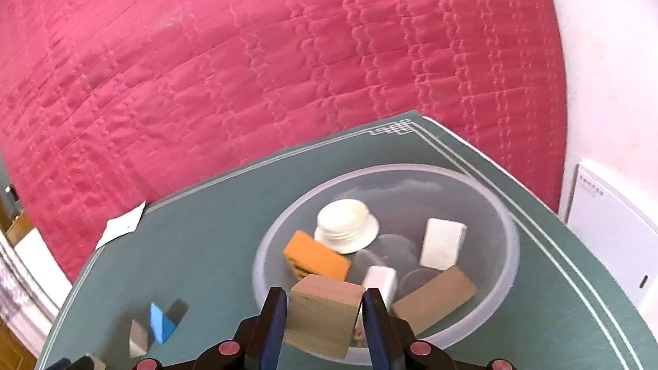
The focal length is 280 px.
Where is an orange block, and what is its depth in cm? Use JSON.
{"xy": [307, 255], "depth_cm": 24.0}
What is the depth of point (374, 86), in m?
0.496
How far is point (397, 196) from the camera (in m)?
0.299
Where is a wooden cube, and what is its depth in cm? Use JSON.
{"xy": [322, 310], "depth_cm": 10.9}
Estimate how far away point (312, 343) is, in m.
0.113
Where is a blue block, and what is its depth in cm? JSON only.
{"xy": [162, 327], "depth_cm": 23.4}
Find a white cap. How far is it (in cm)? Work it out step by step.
Location: (348, 227)
Opposite edges: (321, 210), (372, 241)
Size in pixels = √((372 - 321)² + (241 - 210)²) = 60 px
True size ≈ 6.0 cm
Distance = focal length × true size / size in pixels = 280 × 6.0 / 60 = 28.0 cm
